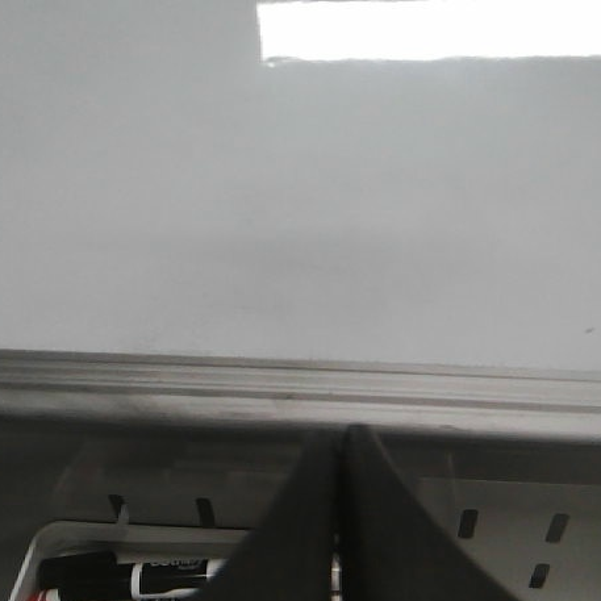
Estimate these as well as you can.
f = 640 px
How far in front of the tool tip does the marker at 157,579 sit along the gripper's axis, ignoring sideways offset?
The along-axis distance from the fingertips to the marker at 157,579 works out to 5.2 inches.
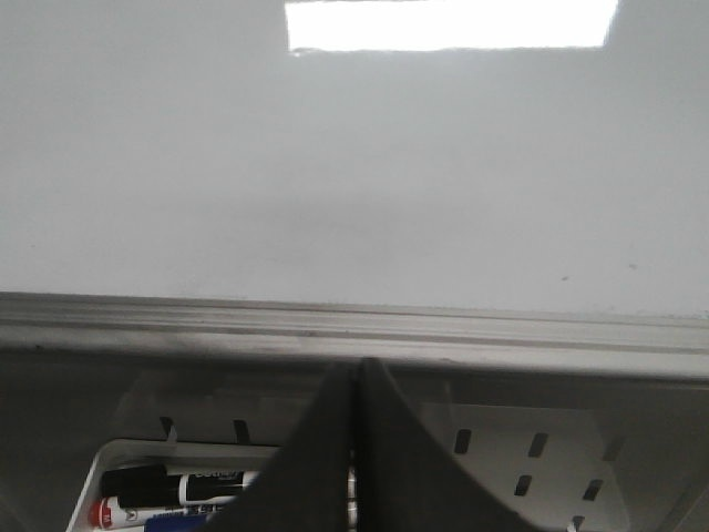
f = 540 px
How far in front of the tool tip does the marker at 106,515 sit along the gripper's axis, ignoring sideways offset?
The along-axis distance from the fingertips to the marker at 106,515 works out to 4.6 inches.
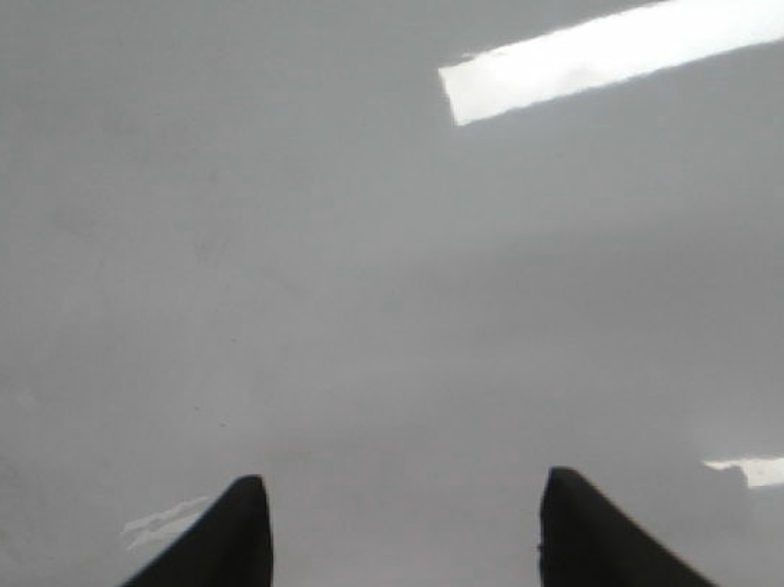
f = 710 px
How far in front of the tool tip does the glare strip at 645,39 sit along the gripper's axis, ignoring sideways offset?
The along-axis distance from the fingertips to the glare strip at 645,39 works out to 6.9 inches.
